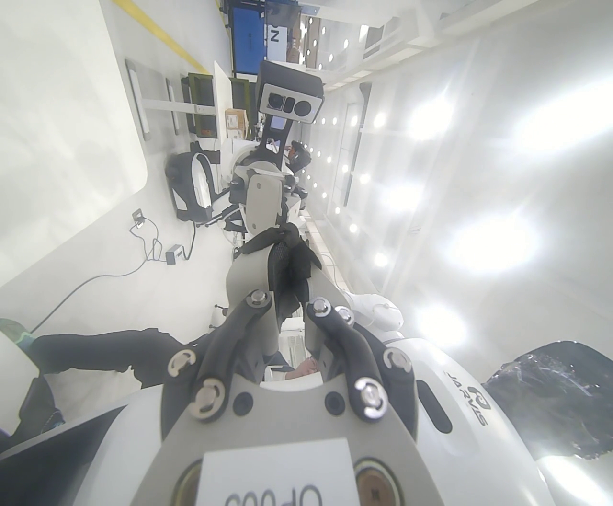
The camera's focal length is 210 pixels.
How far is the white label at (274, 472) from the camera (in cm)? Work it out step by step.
Real size ≈ 3.5 cm
Endpoints: (201, 472), (353, 472)
Apparent size = 353 - 201 = 152 px
Distance = focal length · real size / apparent size = 210 · 3.5 / 152 = 4.8 cm
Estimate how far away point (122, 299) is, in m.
1.421
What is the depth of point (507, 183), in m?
3.232
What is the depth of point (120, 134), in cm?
40.6
